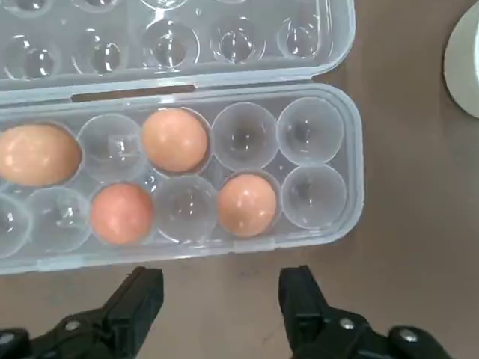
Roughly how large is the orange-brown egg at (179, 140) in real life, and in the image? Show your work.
Physical span ≈ 4.3 cm
Edges: (142, 140), (207, 140)
Span in the image = 207 - 142 = 65 px
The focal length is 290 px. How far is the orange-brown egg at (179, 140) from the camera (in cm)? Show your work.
Depth = focal length · physical span / span in the image = 290 · 4.3 / 65 = 19.2 cm
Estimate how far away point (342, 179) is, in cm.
21.3
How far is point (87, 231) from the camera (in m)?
0.21
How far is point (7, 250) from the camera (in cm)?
21.2
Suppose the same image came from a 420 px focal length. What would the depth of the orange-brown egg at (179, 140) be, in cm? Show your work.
Depth = focal length · physical span / span in the image = 420 · 4.3 / 65 = 27.8 cm
